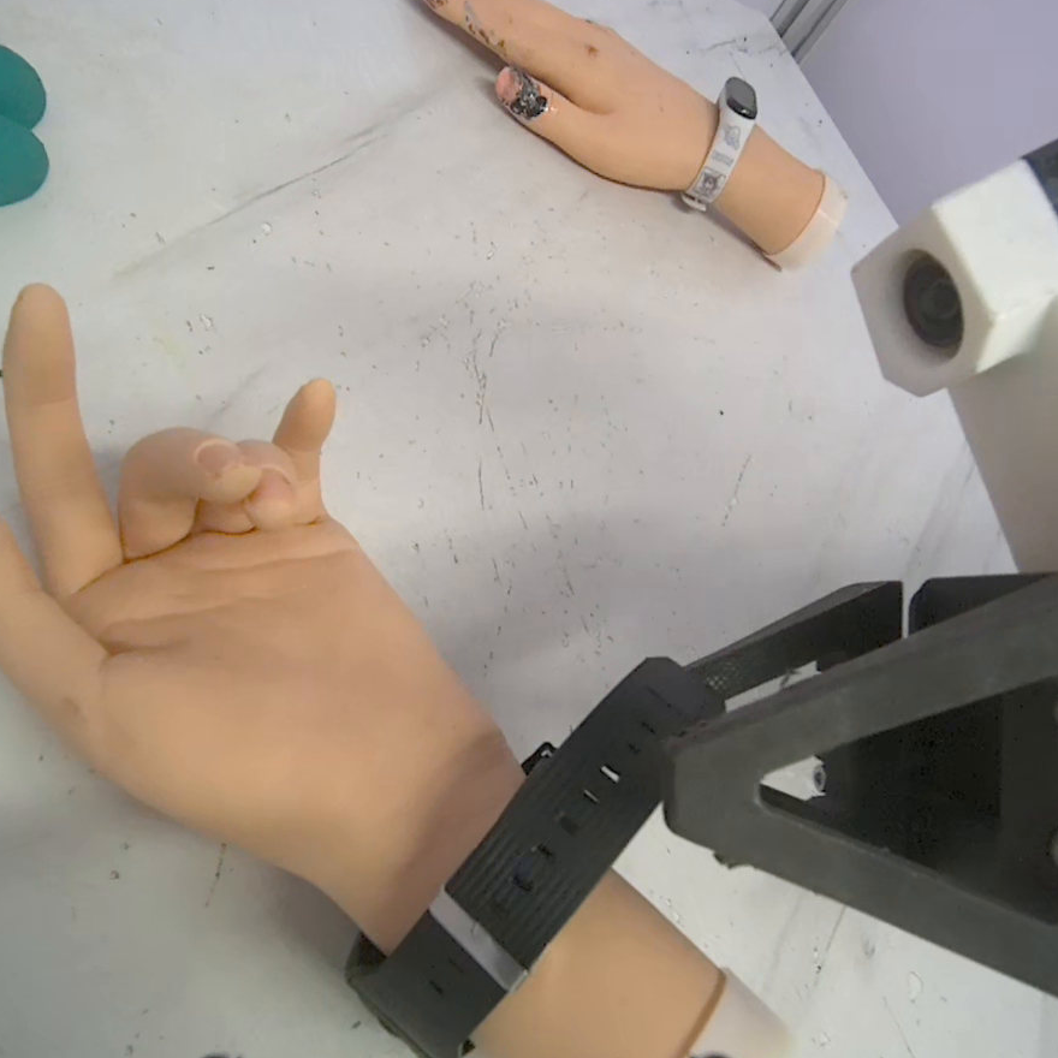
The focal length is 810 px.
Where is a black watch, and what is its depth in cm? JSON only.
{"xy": [539, 861], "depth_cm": 16.4}
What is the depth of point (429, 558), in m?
0.268
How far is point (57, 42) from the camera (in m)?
0.283
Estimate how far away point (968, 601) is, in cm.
17.2
